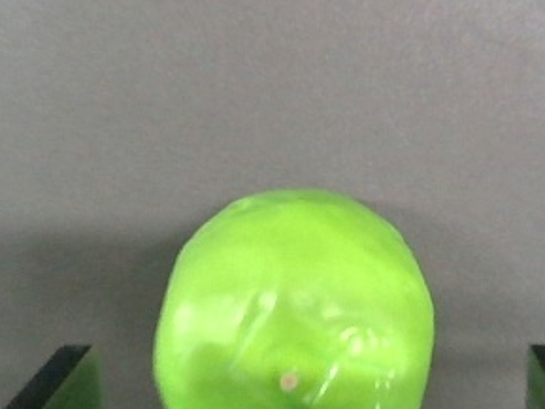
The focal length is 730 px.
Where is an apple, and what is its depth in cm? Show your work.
Pixel: (293, 338)
Opposite edges: (160, 310), (429, 370)
Span in pixels = √((429 - 160)² + (370 - 310)²) = 276 px
True span ≈ 6.7 cm
Distance = focal length × true span / span in pixels = 730 × 6.7 / 276 = 17.7 cm
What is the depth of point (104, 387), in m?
0.233
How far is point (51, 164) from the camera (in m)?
0.232
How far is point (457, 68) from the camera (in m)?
0.236
